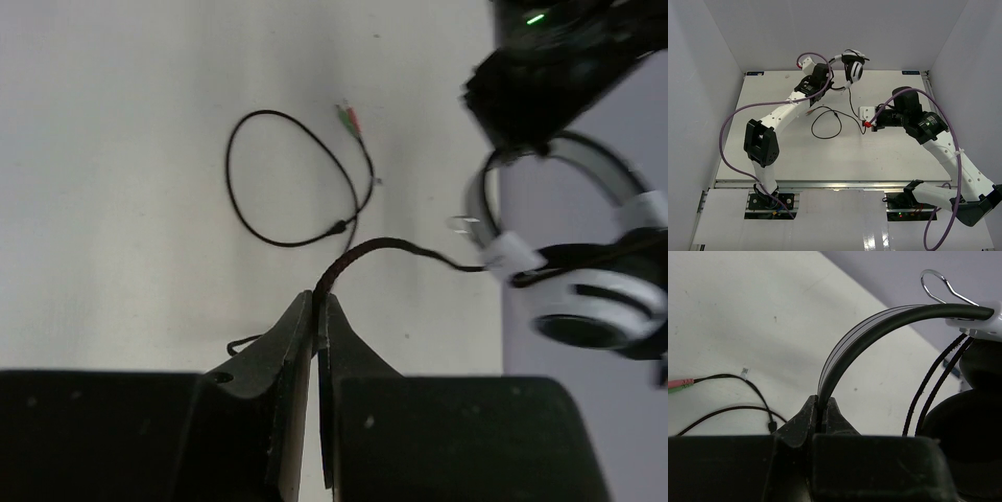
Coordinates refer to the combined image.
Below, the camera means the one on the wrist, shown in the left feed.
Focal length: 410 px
* **depth to the surface at x=418, y=226 (centimetres):** 59.9
* **Euclidean the surface at x=147, y=34–the surface at x=648, y=284 (centimetres):** 48.7
* **farther from viewpoint the surface at x=246, y=163 vs the surface at x=648, y=284:** surface at x=246, y=163
